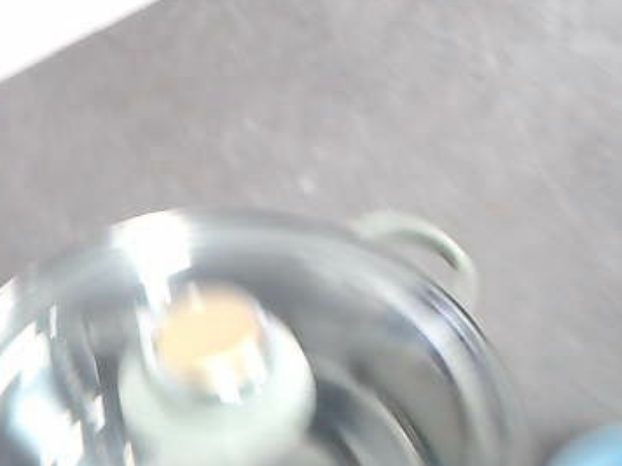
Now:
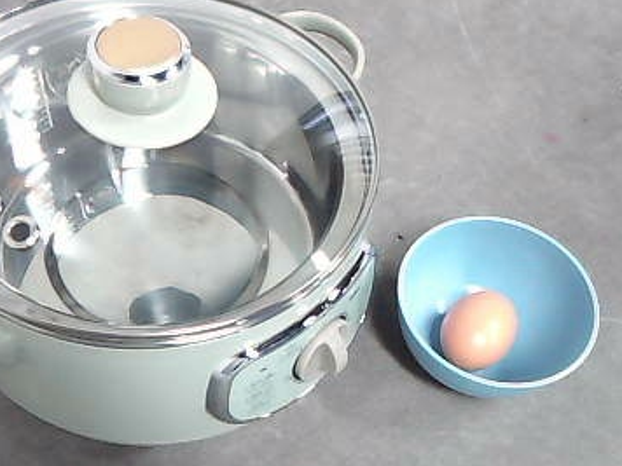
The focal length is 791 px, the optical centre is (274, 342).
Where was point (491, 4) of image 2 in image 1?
[577, 149]
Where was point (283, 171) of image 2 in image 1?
[385, 406]
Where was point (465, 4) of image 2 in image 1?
[547, 152]
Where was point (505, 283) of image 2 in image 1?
out of view
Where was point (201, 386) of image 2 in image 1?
out of view
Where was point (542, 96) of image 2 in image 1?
out of view
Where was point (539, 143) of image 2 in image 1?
out of view
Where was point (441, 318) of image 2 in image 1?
out of view
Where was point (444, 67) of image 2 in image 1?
[537, 229]
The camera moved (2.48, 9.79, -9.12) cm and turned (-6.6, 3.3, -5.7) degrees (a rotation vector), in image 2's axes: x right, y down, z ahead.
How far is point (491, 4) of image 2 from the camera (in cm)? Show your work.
In image 1: (577, 149)
Lens distortion: small
With the camera's turn undone = (577, 149) rotated by (6.6, -3.3, 5.7) degrees = (557, 84)
Parallax in y = 84 − 4 = 80 px
Pixels from centre = 84 − 342 = -258 px
Depth = (focal length × move down − pixels from centre × move ahead) ÷ parallax = (791 × 9.79 − (-258) × (-9.12)) ÷ 80 = (7743.89 − 2352.96) ÷ 80 = 5390.93 ÷ 80 = 67.4 cm
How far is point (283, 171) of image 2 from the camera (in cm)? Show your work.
In image 1: (385, 406)
Lens distortion: small
With the camera's turn undone = (385, 406) rotated by (6.6, -3.3, 5.7) degrees = (336, 323)
Parallax in y = 323 − 171 = 152 px
Pixels from centre = 323 − 342 = -19 px
Depth = (focal length × move down − pixels from centre × move ahead) ÷ parallax = (791 × 9.79 − (-19) × (-9.12)) ÷ 152 = (7743.89 − 173.28) ÷ 152 = 7570.61 ÷ 152 = 49.8 cm
